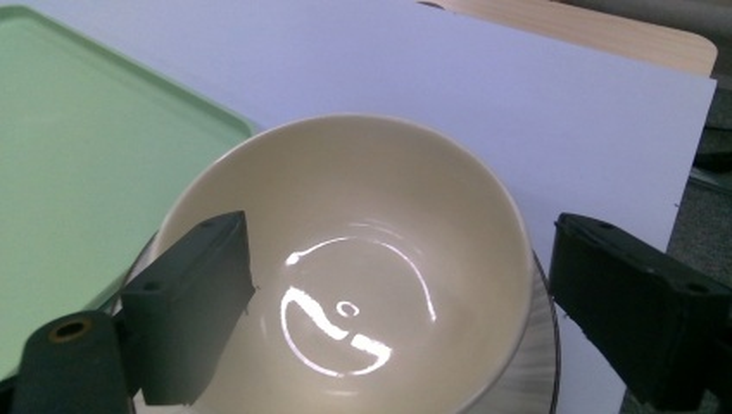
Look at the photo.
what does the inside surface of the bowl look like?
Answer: It's smooth and glossy cream, with bright curved light reflections near the bottom.
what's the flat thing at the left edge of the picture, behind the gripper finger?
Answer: a light green tray
Say how far the bowl located at (372, 259) is from the spot at pixel (378, 133). Use cm.
Answer: 5.7
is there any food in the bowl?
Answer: No, the bowl is empty.
Which lies at a shorter distance from the camera: the spot at pixel (492, 314) or the bowl located at (372, 259)?
Answer: spot at pixel (492, 314)
